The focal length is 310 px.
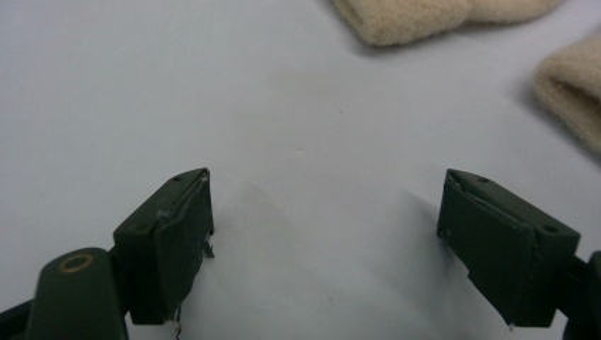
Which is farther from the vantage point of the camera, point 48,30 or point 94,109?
point 48,30

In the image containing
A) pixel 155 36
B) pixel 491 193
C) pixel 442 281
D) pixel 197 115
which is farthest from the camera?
pixel 155 36

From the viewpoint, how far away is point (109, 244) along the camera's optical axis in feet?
0.329

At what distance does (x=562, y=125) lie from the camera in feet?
0.417

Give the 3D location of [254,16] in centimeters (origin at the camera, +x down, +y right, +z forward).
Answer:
(-7.9, -2.3, 15.8)

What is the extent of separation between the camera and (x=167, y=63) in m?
0.141

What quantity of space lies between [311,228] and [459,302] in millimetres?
51

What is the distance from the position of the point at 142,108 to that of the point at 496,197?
13.0cm

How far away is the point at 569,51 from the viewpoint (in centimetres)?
12.1

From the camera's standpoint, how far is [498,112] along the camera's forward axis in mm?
130

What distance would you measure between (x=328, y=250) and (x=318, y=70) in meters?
0.081

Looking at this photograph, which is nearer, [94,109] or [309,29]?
[94,109]

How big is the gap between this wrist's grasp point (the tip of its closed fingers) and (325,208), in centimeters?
0.9

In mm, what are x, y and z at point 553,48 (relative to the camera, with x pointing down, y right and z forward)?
(-59, 123, 149)

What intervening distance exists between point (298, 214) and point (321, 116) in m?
0.043

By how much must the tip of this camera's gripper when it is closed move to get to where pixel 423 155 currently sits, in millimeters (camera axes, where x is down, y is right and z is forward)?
(-12, 39, 7)

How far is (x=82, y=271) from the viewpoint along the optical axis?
0.055 meters

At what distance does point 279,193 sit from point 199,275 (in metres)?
0.038

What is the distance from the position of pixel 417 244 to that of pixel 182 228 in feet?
0.245

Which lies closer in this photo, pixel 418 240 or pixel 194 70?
pixel 418 240

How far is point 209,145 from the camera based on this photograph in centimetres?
12.0

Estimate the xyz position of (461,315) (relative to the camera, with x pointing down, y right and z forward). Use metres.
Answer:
(0.044, 0.049, 0.092)

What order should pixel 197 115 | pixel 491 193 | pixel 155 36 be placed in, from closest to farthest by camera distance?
pixel 491 193 → pixel 197 115 → pixel 155 36

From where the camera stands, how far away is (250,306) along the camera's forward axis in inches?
3.63

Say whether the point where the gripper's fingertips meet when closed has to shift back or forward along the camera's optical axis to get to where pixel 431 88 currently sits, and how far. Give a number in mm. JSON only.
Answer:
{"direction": "forward", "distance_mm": 23}

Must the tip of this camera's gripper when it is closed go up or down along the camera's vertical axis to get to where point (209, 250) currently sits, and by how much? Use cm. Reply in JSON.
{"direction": "down", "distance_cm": 1.9}

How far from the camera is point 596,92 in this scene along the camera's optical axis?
0.111 meters
